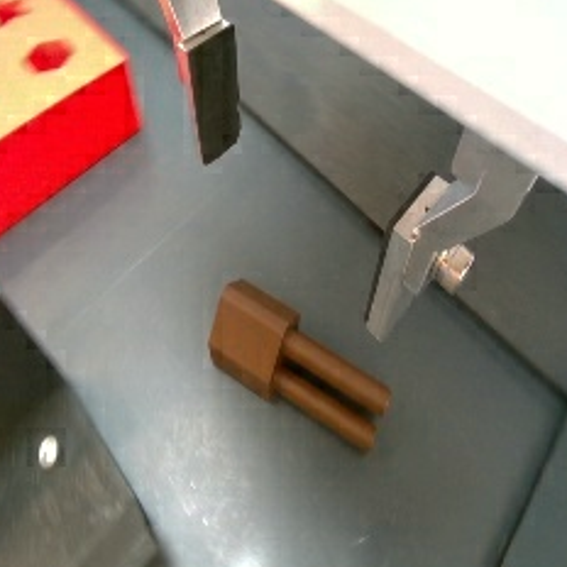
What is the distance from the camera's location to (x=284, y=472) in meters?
0.210

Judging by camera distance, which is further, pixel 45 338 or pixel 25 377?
pixel 45 338

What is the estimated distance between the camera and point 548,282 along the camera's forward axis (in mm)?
228

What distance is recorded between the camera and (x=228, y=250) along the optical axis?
27.5cm

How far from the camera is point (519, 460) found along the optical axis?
21.7 centimetres

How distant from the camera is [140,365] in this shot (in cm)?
23.4

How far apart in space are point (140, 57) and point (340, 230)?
0.247 metres

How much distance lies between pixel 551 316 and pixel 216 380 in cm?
20.2

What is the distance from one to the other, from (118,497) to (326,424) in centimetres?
11.4

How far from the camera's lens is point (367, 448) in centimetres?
20.5

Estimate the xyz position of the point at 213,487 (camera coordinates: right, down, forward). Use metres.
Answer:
(-0.038, 0.083, 0.205)

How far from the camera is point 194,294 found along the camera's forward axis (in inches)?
10.14

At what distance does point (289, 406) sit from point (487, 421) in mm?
117

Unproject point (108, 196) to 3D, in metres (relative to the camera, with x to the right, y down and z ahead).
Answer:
(-0.136, -0.051, 0.293)

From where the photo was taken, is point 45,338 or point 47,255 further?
point 47,255

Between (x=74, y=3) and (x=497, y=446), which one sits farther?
(x=74, y=3)

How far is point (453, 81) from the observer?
6.4 cm

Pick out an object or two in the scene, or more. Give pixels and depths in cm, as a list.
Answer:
- red-orange board [18,150]: 25.7 cm
